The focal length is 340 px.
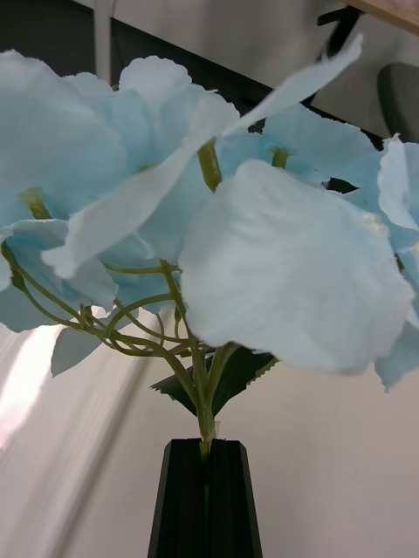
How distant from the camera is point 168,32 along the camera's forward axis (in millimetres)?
1670

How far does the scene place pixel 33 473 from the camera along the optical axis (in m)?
0.292

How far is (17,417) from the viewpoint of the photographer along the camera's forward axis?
30.8 centimetres

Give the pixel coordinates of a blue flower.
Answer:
(217,252)

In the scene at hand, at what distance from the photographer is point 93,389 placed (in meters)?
0.332

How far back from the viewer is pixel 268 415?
37.5 cm

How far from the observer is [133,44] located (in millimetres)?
1688

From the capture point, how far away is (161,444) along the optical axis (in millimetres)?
337

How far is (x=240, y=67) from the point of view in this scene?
5.562 ft

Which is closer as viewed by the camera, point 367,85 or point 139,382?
point 139,382

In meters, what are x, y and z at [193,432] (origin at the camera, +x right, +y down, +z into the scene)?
(-0.015, 0.157, 0.348)

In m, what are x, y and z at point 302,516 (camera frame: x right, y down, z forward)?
(0.095, 0.238, 0.339)

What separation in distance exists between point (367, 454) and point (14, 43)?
2187mm

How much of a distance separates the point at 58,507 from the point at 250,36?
1854 mm

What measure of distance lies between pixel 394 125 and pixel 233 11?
0.883 meters

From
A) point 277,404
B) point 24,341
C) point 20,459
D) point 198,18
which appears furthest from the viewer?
point 198,18

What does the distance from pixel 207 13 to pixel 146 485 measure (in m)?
1.862

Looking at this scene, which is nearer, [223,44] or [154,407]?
[154,407]
